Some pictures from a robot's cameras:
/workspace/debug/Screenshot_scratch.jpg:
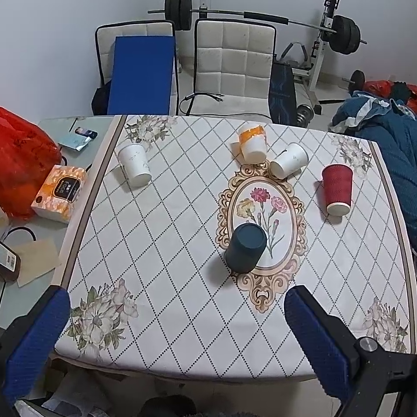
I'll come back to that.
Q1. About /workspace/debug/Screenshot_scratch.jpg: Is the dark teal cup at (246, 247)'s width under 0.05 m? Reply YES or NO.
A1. NO

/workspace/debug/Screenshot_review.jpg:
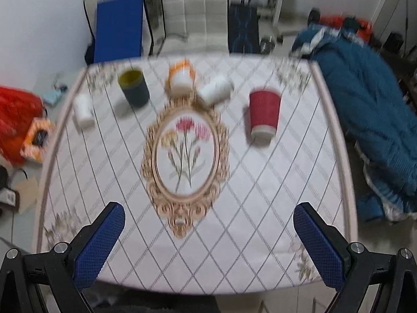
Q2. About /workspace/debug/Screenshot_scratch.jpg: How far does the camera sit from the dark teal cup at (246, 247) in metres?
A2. 0.451 m

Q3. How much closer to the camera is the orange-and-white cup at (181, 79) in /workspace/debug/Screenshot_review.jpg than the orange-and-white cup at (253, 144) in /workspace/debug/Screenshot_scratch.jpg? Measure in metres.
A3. 0.117 m

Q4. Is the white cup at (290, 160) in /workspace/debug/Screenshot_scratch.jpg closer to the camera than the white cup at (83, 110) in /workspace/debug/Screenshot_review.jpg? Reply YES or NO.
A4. NO

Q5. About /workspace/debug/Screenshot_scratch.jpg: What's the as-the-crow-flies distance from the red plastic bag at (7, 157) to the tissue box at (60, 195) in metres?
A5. 0.165 m

